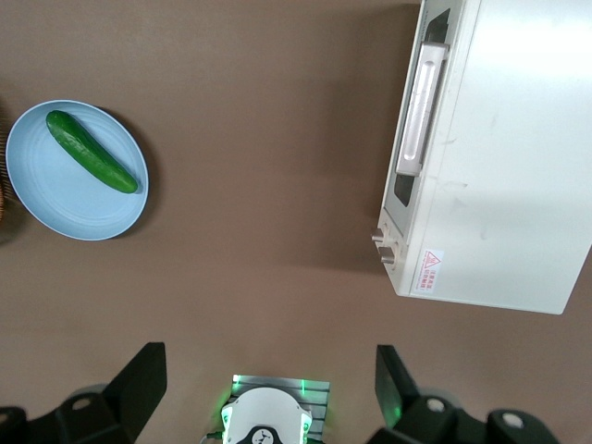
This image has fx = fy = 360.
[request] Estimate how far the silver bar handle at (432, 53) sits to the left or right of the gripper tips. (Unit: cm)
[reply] 13.9 cm right
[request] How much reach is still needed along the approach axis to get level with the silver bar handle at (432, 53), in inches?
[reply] 8.7 in
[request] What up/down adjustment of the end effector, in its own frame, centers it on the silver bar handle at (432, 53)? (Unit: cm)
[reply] 19.4 cm up
